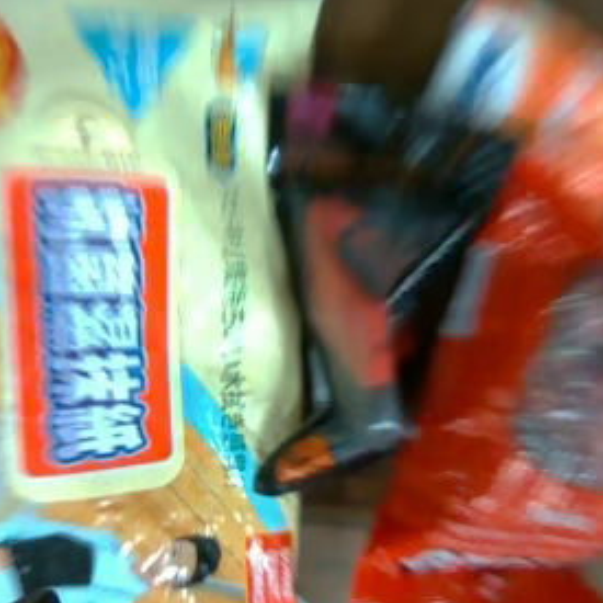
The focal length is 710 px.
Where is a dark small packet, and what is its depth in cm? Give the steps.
Location: (389, 176)
Edge pixels: (380, 455), (393, 102)
Span in pixels = √((393 − 380)² + (455 − 102)²) = 353 px
Actual span ≈ 11.3 cm
Distance = focal length × actual span ÷ span in pixels = 710 × 11.3 ÷ 353 = 22.7 cm
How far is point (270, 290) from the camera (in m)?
0.229
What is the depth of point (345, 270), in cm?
22.3
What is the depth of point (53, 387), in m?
0.203
